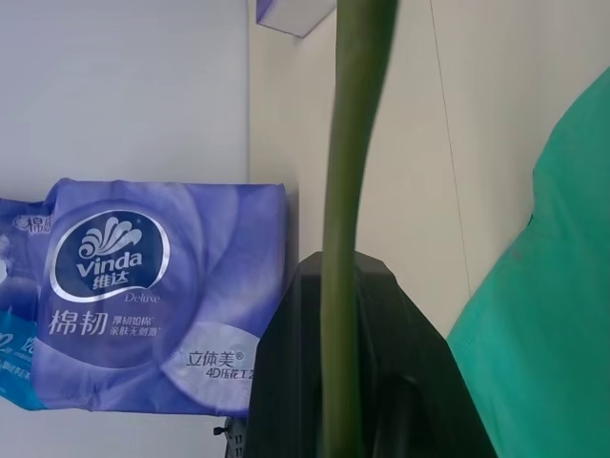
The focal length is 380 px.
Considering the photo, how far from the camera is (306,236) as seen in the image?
0.400 meters

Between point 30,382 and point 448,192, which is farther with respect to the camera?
point 30,382

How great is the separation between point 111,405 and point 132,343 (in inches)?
2.45

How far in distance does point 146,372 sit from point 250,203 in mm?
199

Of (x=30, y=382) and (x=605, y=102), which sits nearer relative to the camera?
(x=605, y=102)

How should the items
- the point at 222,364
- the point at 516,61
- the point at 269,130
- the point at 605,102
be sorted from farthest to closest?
the point at 269,130 → the point at 222,364 → the point at 516,61 → the point at 605,102

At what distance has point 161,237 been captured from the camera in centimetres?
39.9

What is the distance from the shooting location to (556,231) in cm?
14.9

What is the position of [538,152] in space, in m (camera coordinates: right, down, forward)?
(0.107, -0.035, 0.168)

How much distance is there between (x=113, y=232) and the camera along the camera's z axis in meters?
0.403

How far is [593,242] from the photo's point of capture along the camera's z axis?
13.5 centimetres

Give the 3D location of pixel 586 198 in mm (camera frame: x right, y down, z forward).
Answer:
(104, -12, 136)

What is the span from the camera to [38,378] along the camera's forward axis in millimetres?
379

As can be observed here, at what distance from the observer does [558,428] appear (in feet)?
0.458

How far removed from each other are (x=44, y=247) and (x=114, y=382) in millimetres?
189

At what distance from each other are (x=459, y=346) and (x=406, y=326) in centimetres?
14.7

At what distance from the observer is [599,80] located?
0.141 meters
